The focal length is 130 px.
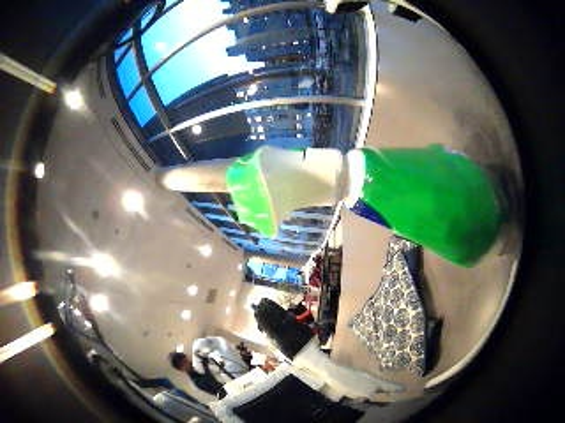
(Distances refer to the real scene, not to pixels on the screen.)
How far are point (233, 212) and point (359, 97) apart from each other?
424.6cm

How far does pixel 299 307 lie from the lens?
8.325ft

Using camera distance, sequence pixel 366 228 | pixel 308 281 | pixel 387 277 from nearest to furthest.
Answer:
pixel 387 277, pixel 366 228, pixel 308 281

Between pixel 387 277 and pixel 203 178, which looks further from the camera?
pixel 203 178

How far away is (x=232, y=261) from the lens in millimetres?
5825

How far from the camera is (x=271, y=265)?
21.967 feet

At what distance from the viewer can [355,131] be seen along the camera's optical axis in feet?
5.089

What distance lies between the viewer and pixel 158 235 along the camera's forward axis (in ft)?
8.390

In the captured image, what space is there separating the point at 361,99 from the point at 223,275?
6693mm

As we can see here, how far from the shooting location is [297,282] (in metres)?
6.113

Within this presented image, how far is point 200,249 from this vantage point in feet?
13.226

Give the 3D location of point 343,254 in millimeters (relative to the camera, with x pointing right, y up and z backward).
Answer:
(373, -271, -730)

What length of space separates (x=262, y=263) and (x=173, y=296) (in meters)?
4.597

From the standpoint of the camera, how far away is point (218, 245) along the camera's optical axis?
16.240 ft

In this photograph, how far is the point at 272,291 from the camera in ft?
19.789

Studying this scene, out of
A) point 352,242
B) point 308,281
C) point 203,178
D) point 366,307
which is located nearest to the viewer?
point 366,307

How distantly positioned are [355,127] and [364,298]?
6.580 feet

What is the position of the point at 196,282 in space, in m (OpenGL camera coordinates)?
(-2.803, -2.486, -3.688)

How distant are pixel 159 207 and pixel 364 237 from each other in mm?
3980

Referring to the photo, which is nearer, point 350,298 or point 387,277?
point 387,277

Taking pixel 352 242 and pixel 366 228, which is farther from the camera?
pixel 352 242

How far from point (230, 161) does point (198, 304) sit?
4841 mm

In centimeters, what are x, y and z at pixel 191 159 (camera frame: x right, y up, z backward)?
(-192.1, 107.5, -247.3)
